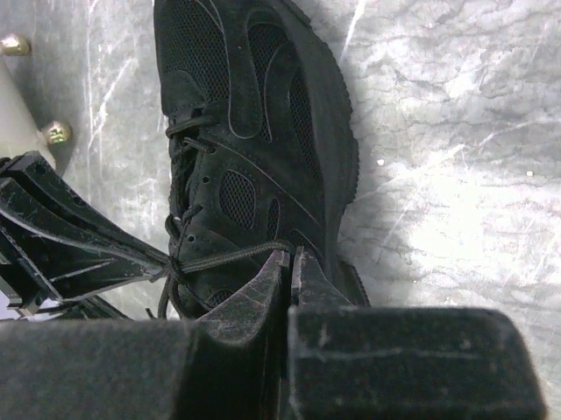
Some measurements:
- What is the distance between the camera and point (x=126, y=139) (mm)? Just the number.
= 397
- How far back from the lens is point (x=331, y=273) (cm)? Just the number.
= 22.3
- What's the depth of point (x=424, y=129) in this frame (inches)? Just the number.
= 7.6
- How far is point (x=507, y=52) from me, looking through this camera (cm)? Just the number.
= 15.9
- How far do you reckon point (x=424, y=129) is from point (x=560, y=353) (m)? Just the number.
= 0.130
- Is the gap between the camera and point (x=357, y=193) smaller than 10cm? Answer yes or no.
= No.
